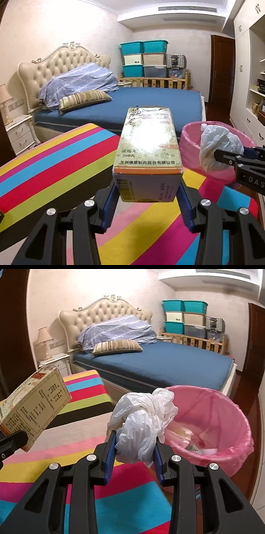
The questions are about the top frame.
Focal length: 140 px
(1) How wide is the medicine box @ (148, 151) from the gripper's point of view? No need to be exact. Tell me briefly.
Solution: 2 inches
(2) What distance separates the pink-lined bin @ (190, 142) from the camera? No need to be exact. Tell me briefly.
Solution: Depth: 12 inches.
(3) how far is the striped rug @ (148, 241) from the striped desk @ (45, 160) in real life
No need to be exact. Answer in a sentence.
Solution: That's roughly 13 inches.
